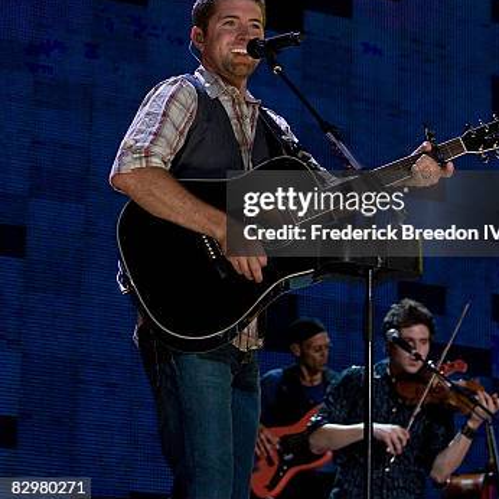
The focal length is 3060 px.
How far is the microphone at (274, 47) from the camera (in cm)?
703.5
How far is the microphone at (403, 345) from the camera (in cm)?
1121.1
